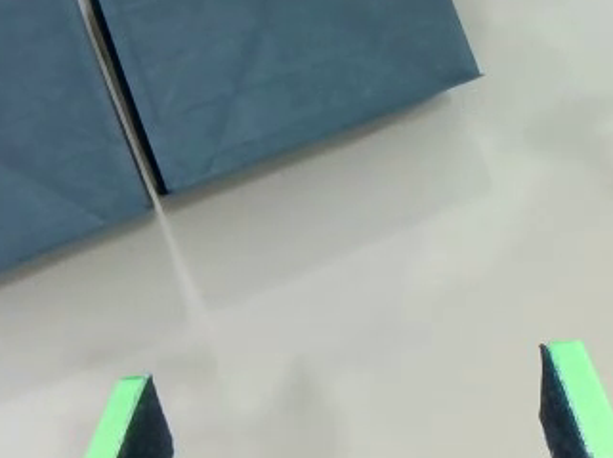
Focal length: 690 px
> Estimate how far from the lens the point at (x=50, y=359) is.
~416mm
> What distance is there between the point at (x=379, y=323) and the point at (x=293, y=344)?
~58mm
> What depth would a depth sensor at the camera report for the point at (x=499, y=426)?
~444mm
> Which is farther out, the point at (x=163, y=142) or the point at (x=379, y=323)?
the point at (x=379, y=323)
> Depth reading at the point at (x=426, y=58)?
~424mm
